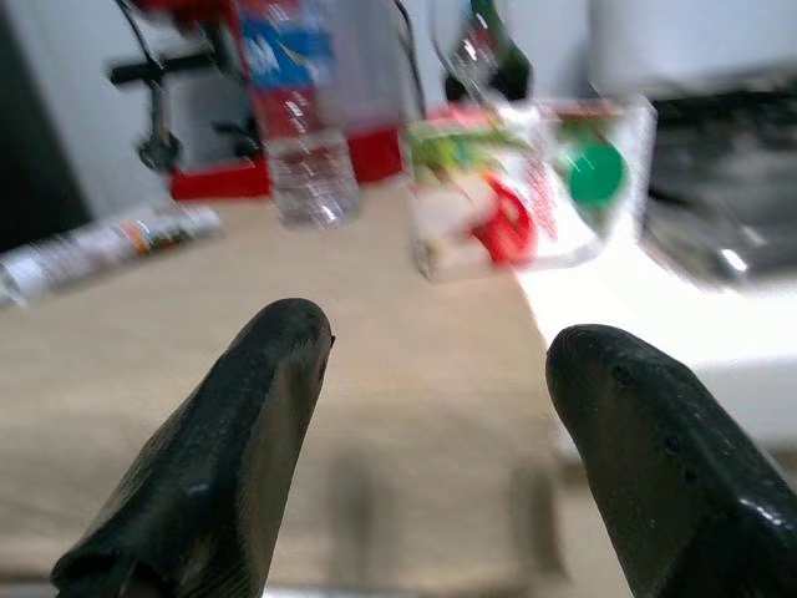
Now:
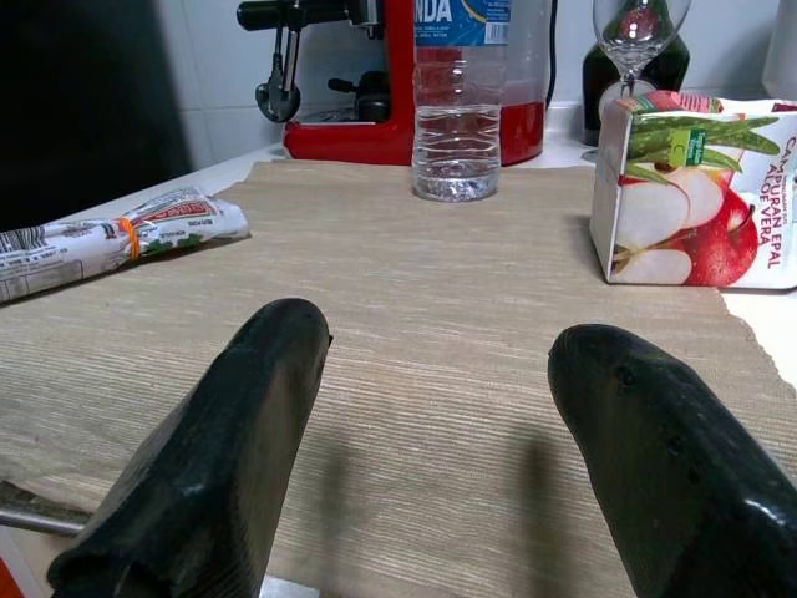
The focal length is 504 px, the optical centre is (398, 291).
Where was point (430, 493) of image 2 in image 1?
hidden
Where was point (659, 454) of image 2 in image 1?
on the gripper
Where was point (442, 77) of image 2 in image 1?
[287, 116]
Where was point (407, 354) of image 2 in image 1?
hidden
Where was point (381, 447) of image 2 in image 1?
hidden
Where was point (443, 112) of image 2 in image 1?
[295, 147]
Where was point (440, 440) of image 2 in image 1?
hidden
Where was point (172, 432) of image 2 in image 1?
on the gripper
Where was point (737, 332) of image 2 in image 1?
[515, 303]
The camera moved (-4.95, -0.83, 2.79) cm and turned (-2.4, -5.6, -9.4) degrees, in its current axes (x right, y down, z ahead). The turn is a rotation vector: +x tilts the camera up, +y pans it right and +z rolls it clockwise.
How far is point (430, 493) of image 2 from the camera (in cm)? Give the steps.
Match in image 1: hidden, so can't triangulate
Estimated depth: about 15.0 cm
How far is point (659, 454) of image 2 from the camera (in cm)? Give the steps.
Match in image 1: it moves with the camera, so can't triangulate
Estimated depth: about 6.6 cm
